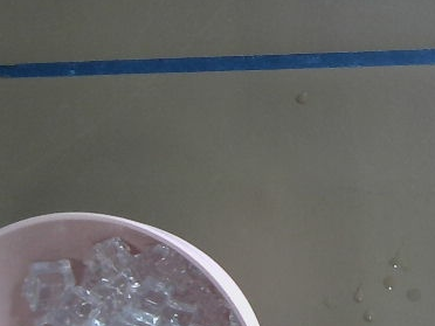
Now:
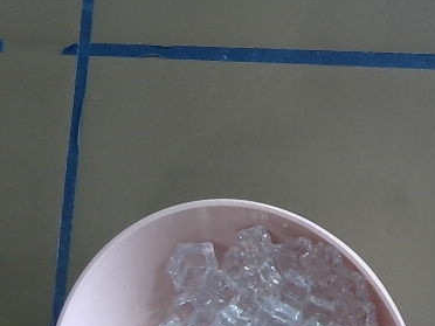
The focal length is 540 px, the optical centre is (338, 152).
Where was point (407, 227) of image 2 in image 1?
[267, 223]
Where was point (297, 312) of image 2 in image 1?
[156, 318]
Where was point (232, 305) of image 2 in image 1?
[92, 320]
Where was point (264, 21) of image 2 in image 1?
[110, 34]
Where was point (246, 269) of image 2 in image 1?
[103, 281]
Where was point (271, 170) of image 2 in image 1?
[130, 181]
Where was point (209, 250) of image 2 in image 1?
[67, 268]
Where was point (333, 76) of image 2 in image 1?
[184, 83]
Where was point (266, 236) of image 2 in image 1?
[122, 247]
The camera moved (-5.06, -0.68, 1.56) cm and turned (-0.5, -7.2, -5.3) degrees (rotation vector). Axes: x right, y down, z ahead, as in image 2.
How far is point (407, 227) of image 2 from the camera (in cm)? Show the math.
Same point in image 1: (267, 223)
Lens distortion: small
Corrected for the turn = (267, 223) rotated by (0.5, 7.2, 5.3) degrees = (329, 214)
Parallax in x = 329 - 407 = -78 px
Pixels from centre = 329 - 338 = -9 px
Depth = (focal length · move right - pixels from centre · move ahead) / parallax = (540 · (-5.06) - (-9) · 1.56) / (-78) = (-2732.4 - (-14.04)) / (-78) = -2718.36 / (-78) = 34.9 cm
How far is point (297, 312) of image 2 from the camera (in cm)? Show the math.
Same point in image 1: (156, 318)
Lens distortion: small
Corrected for the turn = (156, 318) rotated by (0.5, 7.2, 5.3) degrees = (216, 293)
Parallax in x = 216 - 297 = -81 px
Pixels from centre = 216 - 338 = -122 px
Depth = (focal length · move right - pixels from centre · move ahead) / parallax = (540 · (-5.06) - (-122) · 1.56) / (-81) = (-2732.4 - (-190.32)) / (-81) = -2542.08 / (-81) = 31.4 cm
